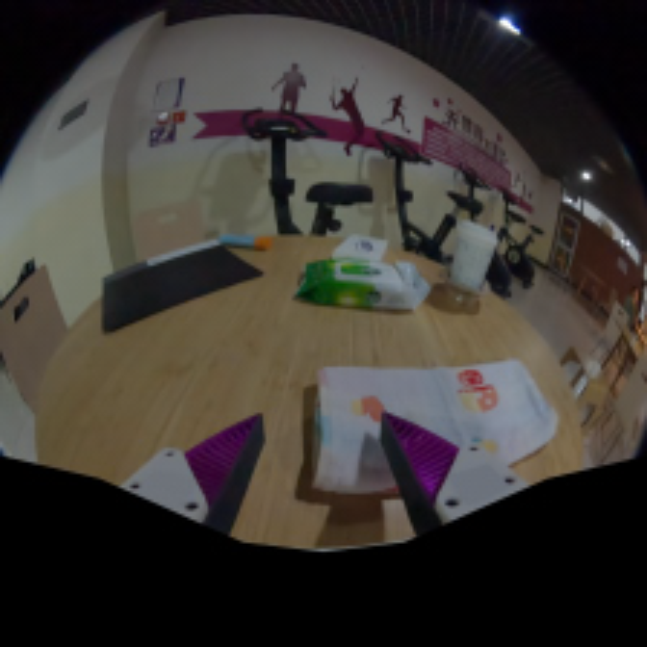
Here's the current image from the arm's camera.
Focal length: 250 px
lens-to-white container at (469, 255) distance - 39.5 centimeters.
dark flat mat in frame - Yes.
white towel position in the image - (440, 411)
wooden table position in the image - (203, 376)
